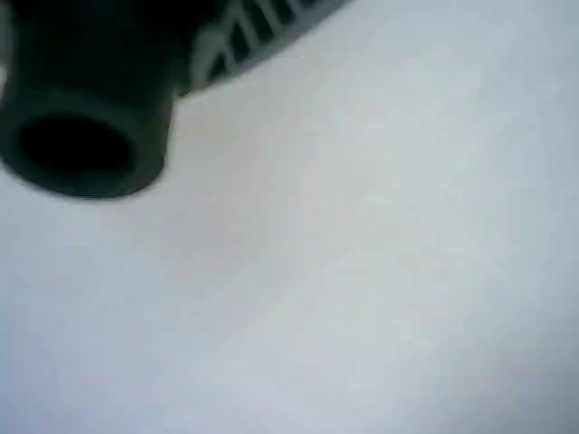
Relative to the camera, the point at (186, 420) sits at a depth of 0.20 metres.
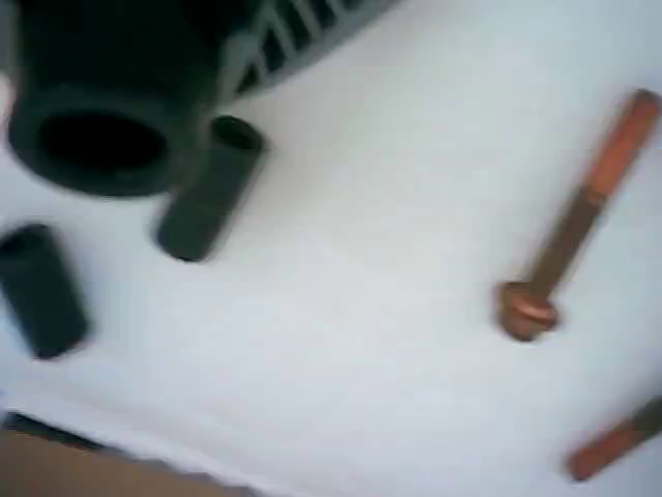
Relative to the camera, the white paper sheet at (363, 342) sits at a depth of 0.19 metres.
